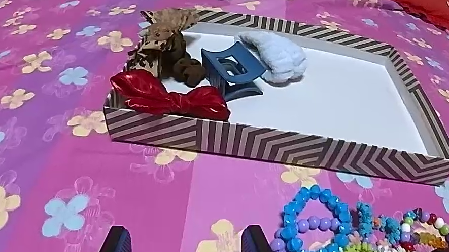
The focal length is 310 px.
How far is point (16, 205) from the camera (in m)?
0.225
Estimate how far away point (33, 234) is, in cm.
20.9
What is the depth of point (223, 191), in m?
0.239
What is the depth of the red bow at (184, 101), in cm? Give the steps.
Physical span ≈ 10.9 cm
Opposite edges: (110, 83), (229, 112)
Span in the image = √((229 - 110)² + (112 - 83)²) = 122 px
Distance = focal length · physical span / span in the image = 310 · 10.9 / 122 = 27.7 cm
